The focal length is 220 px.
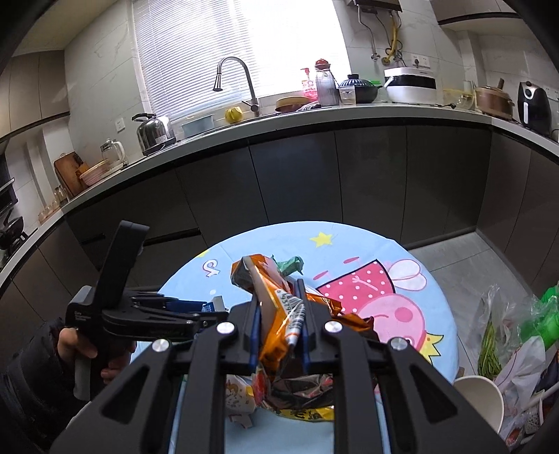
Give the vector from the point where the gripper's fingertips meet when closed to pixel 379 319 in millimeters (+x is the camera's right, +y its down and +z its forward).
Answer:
(140, 87, 137)

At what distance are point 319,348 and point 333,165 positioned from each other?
2.720ft

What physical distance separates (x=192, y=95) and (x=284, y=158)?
865 millimetres

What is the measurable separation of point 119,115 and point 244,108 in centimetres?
92.7

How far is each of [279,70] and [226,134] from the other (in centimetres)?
68.0

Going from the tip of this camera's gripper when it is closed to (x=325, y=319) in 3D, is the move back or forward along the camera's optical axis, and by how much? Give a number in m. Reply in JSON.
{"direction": "back", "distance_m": 0.037}

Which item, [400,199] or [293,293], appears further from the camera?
[400,199]

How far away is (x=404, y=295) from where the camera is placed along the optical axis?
0.28 meters

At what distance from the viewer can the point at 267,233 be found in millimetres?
510

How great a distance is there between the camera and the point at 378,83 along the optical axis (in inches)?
37.85

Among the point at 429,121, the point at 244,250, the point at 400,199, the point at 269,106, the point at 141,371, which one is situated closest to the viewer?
the point at 141,371

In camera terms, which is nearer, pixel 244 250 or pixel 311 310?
pixel 311 310

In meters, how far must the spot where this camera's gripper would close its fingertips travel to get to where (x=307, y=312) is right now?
0.04

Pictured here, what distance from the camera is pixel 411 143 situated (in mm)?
750

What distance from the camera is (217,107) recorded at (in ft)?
3.73

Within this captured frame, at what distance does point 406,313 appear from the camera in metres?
0.26

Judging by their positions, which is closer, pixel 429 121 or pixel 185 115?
pixel 429 121

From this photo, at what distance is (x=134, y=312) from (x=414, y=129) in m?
1.04

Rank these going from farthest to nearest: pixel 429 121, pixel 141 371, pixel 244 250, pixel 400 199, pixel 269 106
pixel 269 106 > pixel 400 199 > pixel 429 121 > pixel 244 250 > pixel 141 371

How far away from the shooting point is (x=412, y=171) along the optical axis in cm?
82.0

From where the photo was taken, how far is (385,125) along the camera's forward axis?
2.355 ft

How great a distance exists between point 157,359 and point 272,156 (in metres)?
0.81

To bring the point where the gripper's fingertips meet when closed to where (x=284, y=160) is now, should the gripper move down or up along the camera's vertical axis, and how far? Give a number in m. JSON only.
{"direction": "up", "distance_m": 0.316}

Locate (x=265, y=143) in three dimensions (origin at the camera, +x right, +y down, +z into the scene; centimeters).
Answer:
(-5.8, -33.6, 76.5)

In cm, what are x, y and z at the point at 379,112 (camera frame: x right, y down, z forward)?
(38.9, -47.3, 68.6)

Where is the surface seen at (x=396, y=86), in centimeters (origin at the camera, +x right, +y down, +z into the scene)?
(60.5, -76.4, 80.9)

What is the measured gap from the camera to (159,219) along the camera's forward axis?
36.45 inches
